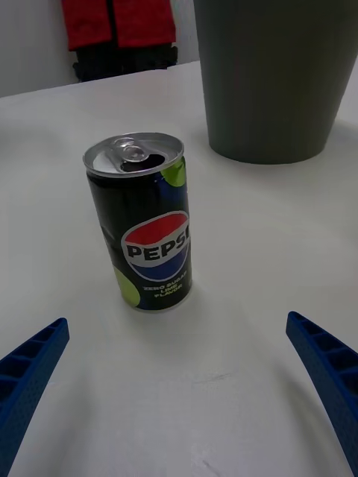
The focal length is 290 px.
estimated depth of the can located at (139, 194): 138mm
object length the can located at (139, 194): 110mm
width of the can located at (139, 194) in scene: 48mm
